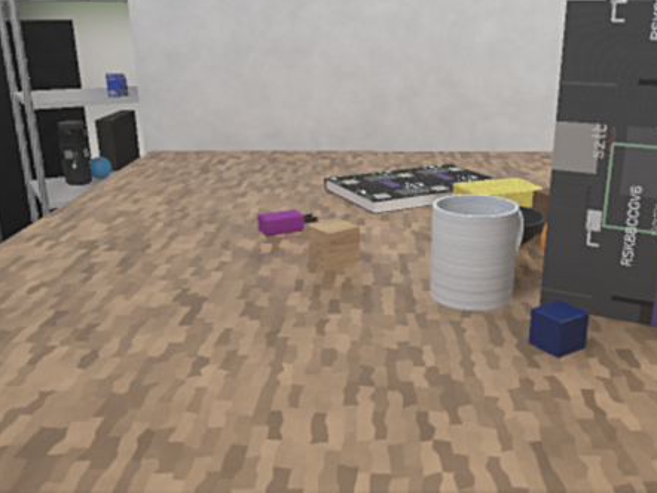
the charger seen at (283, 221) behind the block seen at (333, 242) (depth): 4.2in
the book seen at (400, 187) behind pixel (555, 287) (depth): 13.4in
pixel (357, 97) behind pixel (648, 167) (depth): 27.4in
